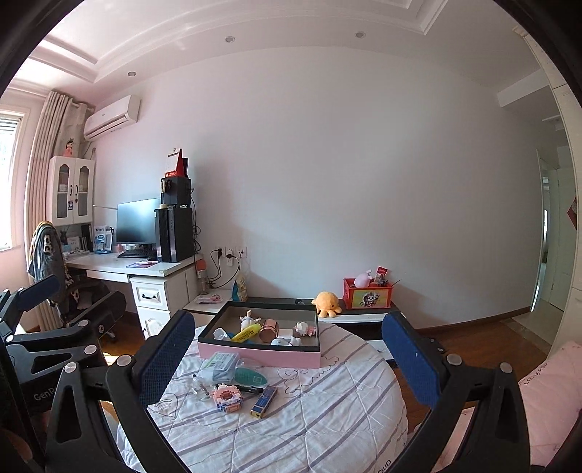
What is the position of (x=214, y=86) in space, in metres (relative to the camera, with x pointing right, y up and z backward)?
(-0.632, 1.434, -1.513)

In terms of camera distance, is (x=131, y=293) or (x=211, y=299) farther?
(x=131, y=293)

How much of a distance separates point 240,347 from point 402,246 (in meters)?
1.52

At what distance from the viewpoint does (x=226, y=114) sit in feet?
5.07

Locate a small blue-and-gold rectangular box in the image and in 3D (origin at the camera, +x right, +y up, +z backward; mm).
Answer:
[264,400], at (-40, -267, -331)

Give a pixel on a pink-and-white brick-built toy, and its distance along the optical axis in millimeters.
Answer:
(228, 397), 330 millimeters

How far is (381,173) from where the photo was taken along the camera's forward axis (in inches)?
59.91

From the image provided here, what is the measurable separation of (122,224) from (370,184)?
2056 millimetres

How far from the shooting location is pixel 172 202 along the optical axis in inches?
54.17

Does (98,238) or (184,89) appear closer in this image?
(184,89)

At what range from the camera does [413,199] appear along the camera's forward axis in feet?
5.00

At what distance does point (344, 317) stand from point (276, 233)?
759 millimetres

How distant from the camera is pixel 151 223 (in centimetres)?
153.5

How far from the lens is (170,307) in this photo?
1.23 meters

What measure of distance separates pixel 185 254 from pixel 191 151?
853 mm

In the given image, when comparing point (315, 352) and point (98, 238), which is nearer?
point (315, 352)

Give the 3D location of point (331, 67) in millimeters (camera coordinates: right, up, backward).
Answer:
(384, 1546, -1421)

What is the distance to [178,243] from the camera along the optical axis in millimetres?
1403

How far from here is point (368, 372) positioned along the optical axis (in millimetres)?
407
